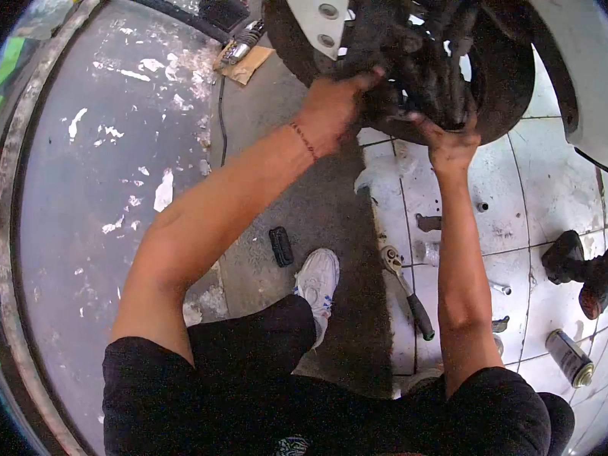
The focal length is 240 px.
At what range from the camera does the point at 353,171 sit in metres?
0.551

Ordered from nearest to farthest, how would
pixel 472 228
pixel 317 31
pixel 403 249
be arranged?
pixel 317 31, pixel 472 228, pixel 403 249

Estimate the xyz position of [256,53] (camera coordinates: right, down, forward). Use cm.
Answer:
(-19.2, -67.8, 71.5)

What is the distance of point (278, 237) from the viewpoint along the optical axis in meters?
0.645

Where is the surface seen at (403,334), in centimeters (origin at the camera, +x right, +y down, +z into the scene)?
(23.9, 26.3, 49.3)

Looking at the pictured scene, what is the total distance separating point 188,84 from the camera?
748 millimetres

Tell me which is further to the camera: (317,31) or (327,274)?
(327,274)

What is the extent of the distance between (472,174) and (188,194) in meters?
0.540

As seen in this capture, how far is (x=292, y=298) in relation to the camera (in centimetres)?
45.6

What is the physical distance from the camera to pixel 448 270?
0.294 meters

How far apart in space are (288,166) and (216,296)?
26.82 inches

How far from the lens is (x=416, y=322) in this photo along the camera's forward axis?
469 mm

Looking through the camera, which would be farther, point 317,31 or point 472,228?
point 472,228

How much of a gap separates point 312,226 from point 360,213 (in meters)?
0.132

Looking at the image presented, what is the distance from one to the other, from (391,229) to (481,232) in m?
0.216

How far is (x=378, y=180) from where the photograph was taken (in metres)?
0.527

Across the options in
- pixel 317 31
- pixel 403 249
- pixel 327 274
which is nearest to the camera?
pixel 317 31

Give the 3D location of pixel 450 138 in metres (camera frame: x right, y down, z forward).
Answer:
(0.188, -0.115, 0.244)

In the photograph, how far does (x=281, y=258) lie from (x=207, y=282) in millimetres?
302

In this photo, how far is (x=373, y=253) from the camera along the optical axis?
53.5 cm

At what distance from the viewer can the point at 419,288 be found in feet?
1.539

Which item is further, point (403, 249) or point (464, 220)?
point (403, 249)

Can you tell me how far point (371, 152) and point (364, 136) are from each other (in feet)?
0.141
